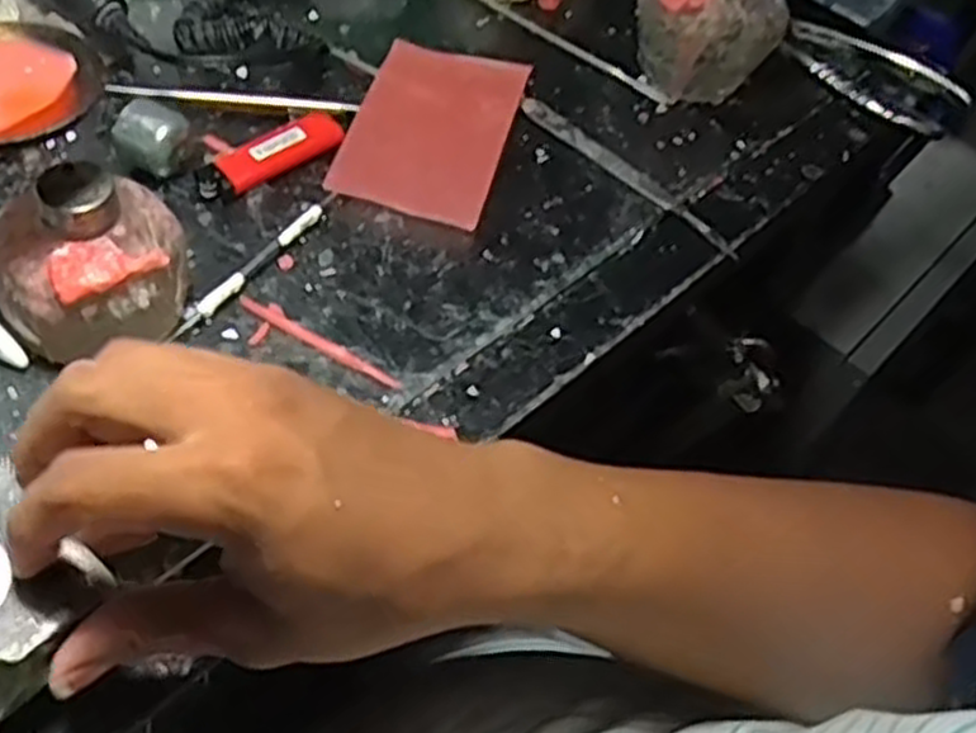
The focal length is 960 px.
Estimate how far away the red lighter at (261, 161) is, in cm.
47.2
